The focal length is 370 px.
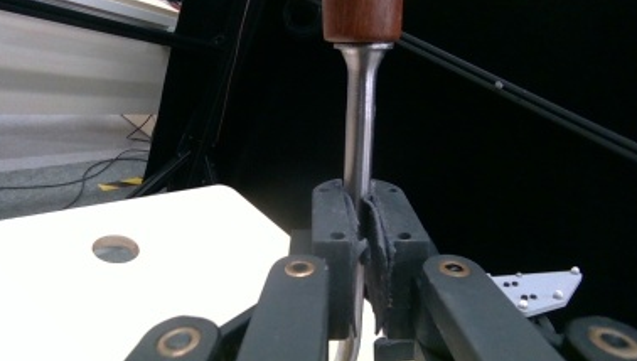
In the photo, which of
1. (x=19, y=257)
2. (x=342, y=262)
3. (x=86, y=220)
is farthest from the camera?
(x=86, y=220)

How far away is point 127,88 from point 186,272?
1.36 metres

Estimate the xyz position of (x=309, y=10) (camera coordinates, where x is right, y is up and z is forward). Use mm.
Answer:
(-32, 584, 1263)

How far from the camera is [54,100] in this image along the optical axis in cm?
131.7

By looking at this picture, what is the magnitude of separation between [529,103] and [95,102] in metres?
1.52

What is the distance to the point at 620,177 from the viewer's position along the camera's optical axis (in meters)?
0.90

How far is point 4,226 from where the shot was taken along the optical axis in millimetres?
377

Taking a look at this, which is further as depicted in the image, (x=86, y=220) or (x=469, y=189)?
(x=469, y=189)

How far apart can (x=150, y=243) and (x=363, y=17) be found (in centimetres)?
43.7

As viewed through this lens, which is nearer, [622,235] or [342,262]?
[342,262]

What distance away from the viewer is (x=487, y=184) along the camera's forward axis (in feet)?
3.44

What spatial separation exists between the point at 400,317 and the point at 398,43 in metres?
1.11

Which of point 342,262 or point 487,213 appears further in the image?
point 487,213

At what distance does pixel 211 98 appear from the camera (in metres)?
1.34

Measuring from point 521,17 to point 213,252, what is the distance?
955 millimetres

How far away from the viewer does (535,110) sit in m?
0.95

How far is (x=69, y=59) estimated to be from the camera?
50.54 inches

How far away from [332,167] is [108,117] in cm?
129.1

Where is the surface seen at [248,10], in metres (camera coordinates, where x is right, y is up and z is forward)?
(-0.233, 0.563, 1.218)

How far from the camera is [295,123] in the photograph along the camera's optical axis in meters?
1.37

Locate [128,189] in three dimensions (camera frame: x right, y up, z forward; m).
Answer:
(-0.792, -0.039, 1.514)

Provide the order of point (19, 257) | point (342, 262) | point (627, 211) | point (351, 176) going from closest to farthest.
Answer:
point (342, 262) < point (351, 176) < point (19, 257) < point (627, 211)

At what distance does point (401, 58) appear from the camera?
1107 mm
